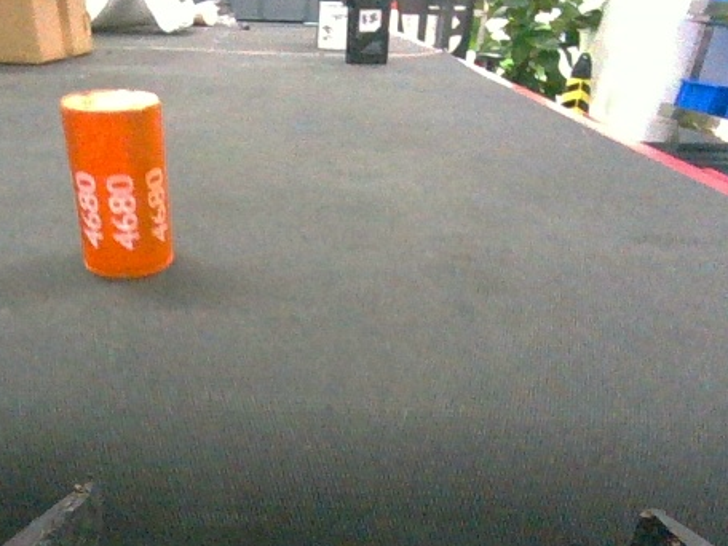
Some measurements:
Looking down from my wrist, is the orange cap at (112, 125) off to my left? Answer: Yes.
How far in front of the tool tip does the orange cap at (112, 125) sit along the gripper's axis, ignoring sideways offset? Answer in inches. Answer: 8.7
